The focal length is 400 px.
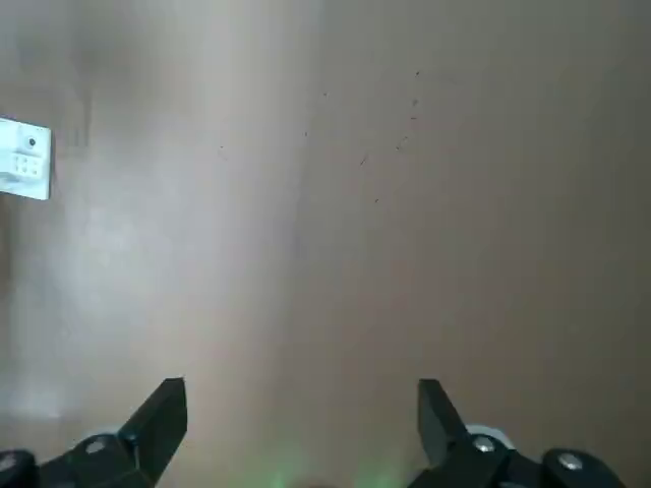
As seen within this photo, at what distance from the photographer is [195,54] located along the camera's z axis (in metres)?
0.507

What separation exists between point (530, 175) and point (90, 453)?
1.888ft

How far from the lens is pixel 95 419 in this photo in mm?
643

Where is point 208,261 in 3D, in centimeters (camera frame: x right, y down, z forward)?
(-17.3, 2.3, 57.4)

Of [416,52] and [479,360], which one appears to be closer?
[416,52]

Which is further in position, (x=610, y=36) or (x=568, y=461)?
(x=610, y=36)

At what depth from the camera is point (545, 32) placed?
0.494m

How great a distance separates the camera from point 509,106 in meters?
0.516

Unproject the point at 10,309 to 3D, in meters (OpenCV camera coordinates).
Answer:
(-0.484, 0.098, 0.598)

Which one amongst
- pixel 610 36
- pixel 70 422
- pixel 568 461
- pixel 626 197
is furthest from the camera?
pixel 70 422

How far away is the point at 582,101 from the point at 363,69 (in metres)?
0.291

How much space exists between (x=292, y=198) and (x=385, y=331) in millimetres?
243

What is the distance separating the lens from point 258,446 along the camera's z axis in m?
0.650

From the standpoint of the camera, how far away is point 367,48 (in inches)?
19.77

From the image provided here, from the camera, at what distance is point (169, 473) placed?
2.186ft

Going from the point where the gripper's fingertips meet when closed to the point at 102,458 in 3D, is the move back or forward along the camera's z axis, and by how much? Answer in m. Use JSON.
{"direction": "back", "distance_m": 0.064}

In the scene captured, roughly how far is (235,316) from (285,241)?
5.55 inches

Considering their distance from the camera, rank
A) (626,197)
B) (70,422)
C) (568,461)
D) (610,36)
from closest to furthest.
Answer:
(568,461) < (610,36) < (626,197) < (70,422)

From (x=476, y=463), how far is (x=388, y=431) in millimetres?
609

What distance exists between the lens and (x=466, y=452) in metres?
0.094

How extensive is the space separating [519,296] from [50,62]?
2.370 ft

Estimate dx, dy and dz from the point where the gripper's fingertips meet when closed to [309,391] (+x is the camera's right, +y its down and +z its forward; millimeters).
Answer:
(-19, 177, 468)

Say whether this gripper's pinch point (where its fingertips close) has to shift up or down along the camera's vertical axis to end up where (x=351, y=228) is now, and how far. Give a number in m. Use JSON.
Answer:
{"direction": "up", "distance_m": 0.079}

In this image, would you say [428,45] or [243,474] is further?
[243,474]

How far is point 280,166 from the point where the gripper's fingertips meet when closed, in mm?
421

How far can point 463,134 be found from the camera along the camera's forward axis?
526 mm

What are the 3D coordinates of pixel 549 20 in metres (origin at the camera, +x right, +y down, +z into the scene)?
(0.280, -0.283, 0.491)
